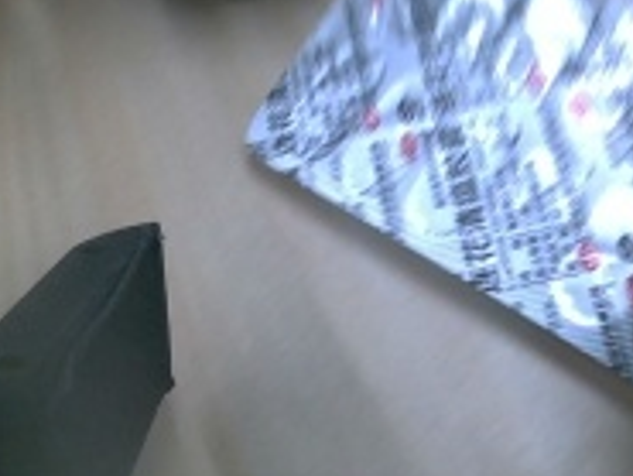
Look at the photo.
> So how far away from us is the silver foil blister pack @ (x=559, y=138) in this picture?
13.0cm
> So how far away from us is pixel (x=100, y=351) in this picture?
7.6cm
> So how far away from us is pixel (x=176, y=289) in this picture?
12.7cm
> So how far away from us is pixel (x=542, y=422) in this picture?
10.9cm
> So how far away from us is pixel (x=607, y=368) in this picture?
11.2cm
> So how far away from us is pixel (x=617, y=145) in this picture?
12.8cm
